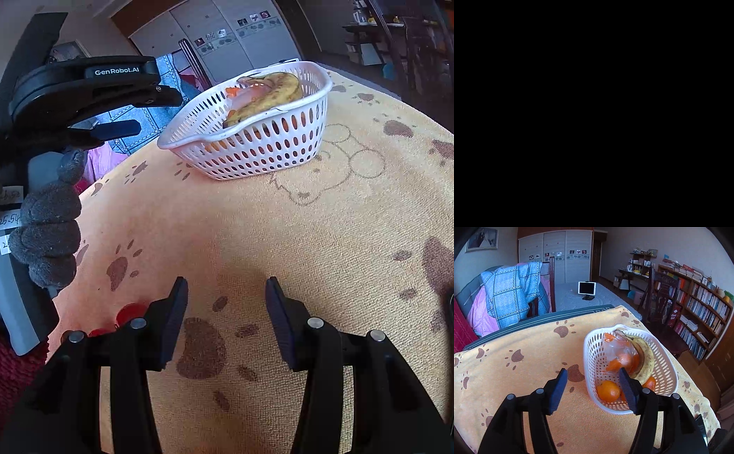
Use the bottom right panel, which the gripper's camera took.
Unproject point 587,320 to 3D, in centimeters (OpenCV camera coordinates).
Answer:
(-1.8, -7.2, 34.6)

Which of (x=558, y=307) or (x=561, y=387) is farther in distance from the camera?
(x=558, y=307)

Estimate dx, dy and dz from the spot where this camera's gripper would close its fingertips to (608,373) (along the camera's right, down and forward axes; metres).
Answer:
(0.029, 0.025, 0.070)

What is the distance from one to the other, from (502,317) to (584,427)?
57.2 cm

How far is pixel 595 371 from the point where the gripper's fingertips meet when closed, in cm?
7.0

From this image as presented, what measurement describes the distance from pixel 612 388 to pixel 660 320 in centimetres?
110.9

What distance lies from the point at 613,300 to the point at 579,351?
131.1 centimetres

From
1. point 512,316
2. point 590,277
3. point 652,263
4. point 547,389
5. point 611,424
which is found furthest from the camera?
point 590,277

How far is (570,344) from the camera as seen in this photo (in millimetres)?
279

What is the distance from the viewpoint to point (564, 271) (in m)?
2.80

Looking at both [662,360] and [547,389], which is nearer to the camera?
[547,389]

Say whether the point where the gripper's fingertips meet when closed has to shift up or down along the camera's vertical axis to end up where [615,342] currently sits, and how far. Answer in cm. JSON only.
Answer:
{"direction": "up", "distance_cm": 3.5}

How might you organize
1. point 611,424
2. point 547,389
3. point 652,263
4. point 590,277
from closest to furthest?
point 547,389
point 611,424
point 652,263
point 590,277

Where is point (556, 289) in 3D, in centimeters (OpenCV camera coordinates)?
(-66.3, -96.0, 170.9)

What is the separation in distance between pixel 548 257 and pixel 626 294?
269.4 cm

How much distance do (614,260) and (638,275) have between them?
186.6 centimetres

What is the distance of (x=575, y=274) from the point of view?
117.18 inches

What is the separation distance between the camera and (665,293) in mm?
779

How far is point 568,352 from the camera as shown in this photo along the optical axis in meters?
0.26

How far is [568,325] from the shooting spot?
0.32 meters

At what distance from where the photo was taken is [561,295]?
57.76 inches

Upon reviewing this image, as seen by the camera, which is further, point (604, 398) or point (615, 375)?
point (615, 375)

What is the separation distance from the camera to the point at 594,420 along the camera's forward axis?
6.15 inches

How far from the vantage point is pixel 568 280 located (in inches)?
119.87

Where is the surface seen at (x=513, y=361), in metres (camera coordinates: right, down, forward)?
(-0.204, 0.048, 0.220)

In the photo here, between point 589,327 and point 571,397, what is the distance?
21.6 cm

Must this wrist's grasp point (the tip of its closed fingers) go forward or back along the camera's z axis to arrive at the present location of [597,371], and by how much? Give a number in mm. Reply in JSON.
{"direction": "forward", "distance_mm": 73}
